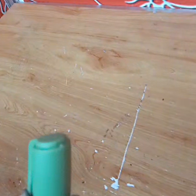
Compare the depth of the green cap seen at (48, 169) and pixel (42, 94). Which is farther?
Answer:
Pixel (42, 94).
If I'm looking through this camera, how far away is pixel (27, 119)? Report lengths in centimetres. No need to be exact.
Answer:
53 cm.
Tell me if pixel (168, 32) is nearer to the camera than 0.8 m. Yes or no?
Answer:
Yes.
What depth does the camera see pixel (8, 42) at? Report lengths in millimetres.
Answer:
714 mm.
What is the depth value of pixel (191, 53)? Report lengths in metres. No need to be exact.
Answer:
0.51 m.
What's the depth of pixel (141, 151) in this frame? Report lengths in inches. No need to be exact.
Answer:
17 in.
